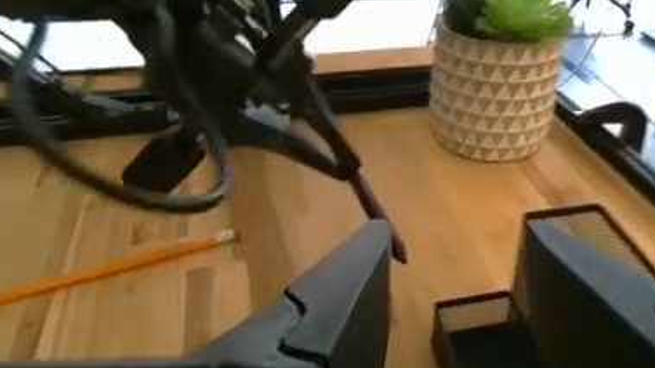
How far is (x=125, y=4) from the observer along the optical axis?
0.926ft

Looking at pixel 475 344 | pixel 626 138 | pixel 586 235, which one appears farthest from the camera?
pixel 626 138

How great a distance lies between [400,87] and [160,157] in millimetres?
363

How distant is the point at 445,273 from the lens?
0.425 meters

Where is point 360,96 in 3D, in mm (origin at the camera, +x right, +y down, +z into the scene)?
(39, -100, 638)

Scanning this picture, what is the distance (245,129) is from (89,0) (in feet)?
0.354

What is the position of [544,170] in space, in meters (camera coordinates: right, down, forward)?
(0.214, -0.012, 0.533)

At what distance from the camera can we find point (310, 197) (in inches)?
20.07

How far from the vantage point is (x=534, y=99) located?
510 millimetres

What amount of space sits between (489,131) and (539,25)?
0.109 metres

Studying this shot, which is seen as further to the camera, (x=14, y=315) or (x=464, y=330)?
(x=14, y=315)

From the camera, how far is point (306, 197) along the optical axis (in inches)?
20.08

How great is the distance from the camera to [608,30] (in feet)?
10.568

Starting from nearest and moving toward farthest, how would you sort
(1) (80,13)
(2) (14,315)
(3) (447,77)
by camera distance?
(1) (80,13) < (2) (14,315) < (3) (447,77)

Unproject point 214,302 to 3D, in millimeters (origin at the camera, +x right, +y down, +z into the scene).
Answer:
(-76, 81, 412)

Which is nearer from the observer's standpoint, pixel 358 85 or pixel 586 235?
pixel 586 235

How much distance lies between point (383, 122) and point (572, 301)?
1.789ft

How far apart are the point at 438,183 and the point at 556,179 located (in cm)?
11.6

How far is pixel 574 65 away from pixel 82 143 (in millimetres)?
2786

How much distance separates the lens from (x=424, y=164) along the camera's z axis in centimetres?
55.0

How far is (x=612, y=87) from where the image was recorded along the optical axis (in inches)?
102.43

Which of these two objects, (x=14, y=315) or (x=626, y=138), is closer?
(x=14, y=315)

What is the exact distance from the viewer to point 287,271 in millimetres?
435
